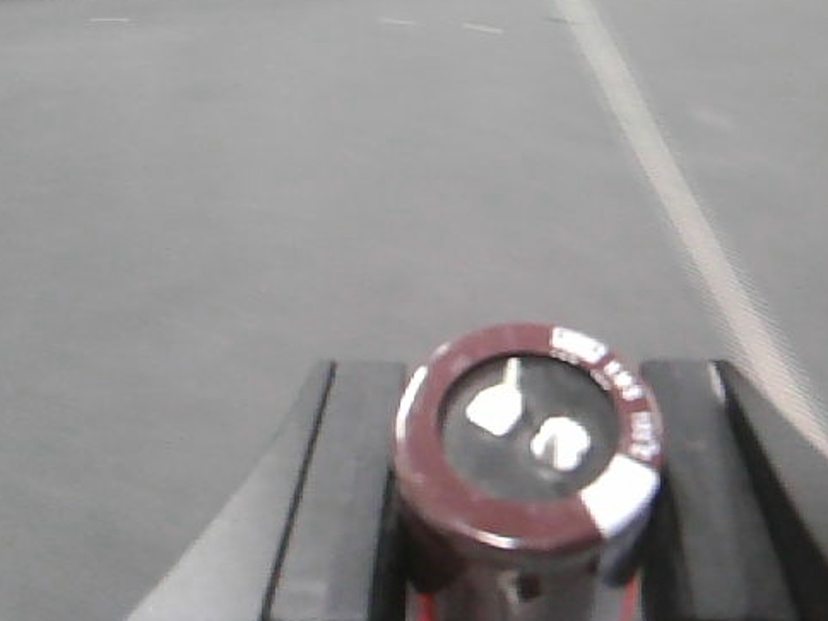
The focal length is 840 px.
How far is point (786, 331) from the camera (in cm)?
57.1
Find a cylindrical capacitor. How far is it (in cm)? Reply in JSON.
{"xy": [531, 430], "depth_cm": 9.5}
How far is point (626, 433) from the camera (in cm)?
9.5
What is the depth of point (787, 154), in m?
0.720
